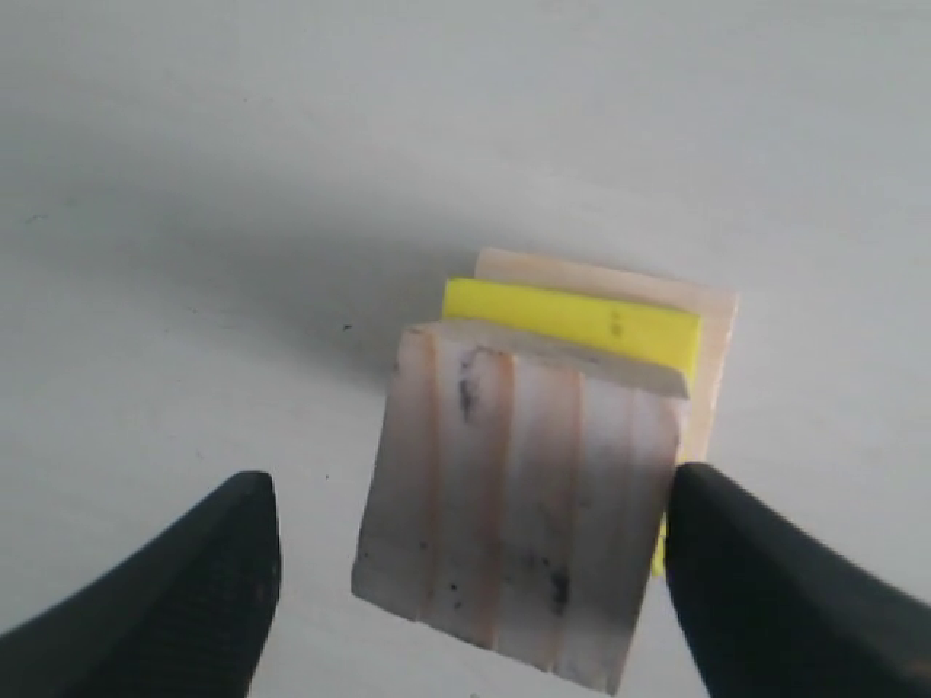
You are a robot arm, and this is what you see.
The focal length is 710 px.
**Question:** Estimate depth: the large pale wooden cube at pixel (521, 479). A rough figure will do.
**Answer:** Roughly 12 centimeters

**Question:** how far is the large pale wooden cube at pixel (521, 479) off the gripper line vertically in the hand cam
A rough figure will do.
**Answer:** 1 centimeter up

